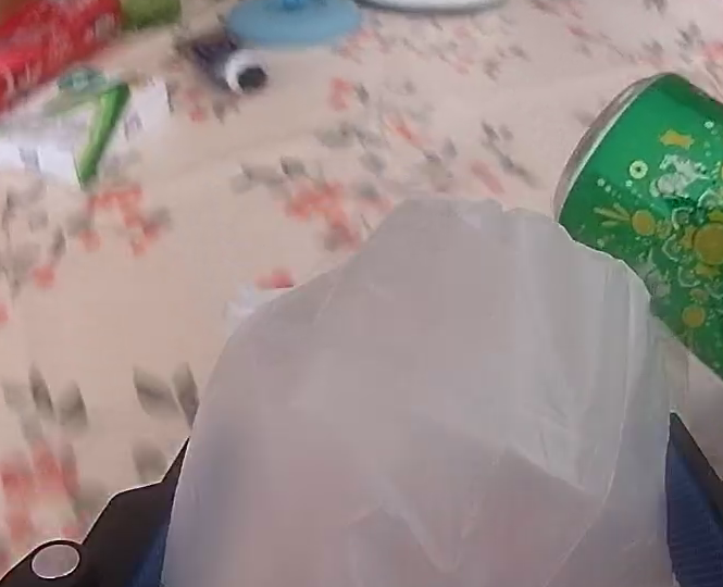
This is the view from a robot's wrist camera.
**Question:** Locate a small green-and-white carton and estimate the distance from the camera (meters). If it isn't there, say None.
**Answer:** (88, 125), 0.30 metres

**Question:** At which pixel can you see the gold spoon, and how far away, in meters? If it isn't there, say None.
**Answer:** None

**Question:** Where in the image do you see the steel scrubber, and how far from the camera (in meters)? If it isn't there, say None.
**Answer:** None

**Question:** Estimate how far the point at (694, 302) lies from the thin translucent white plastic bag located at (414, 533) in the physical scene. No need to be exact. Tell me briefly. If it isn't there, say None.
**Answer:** ~0.10 metres

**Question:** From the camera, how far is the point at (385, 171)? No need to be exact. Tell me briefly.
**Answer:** The camera is 0.31 metres from the point at (385, 171).

